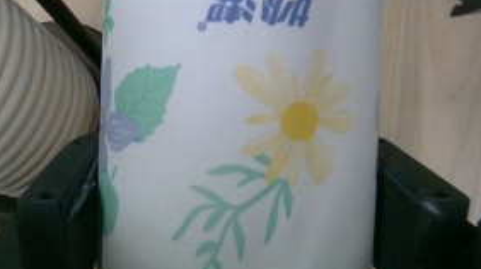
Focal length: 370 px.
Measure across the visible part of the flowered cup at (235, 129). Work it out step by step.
True size: about 4.4 cm
Edges: (102, 126), (375, 134)
Size in pixels = sqrt((375 - 102)^2 + (134 - 126)^2) = 273 px
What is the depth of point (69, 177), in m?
0.067
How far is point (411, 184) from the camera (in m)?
0.063
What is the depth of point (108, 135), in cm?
6.0
